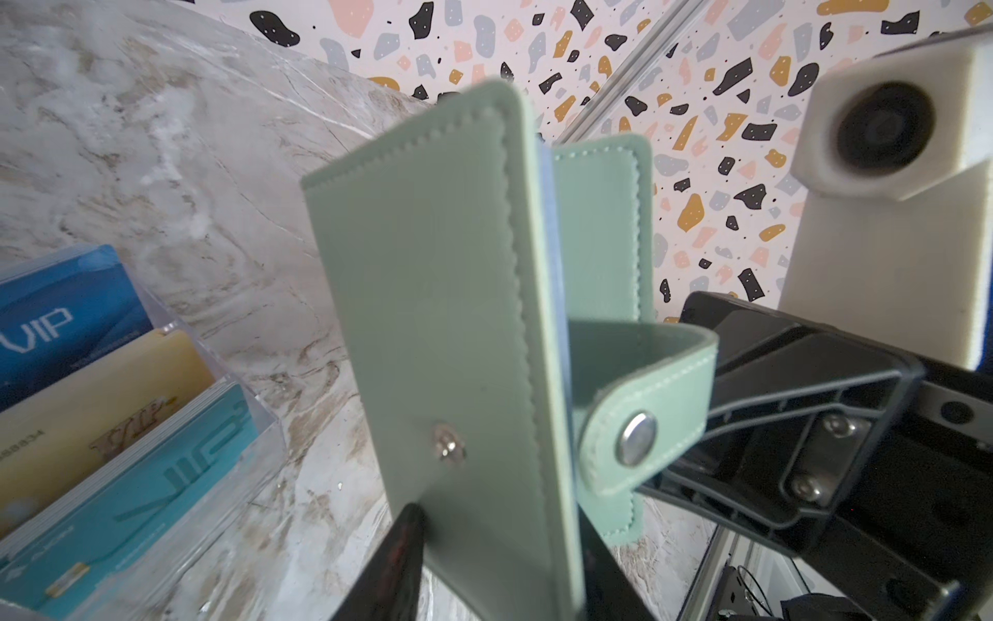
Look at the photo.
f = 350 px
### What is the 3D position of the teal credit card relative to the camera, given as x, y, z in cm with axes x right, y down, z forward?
(-15.8, 8.0, 14.1)

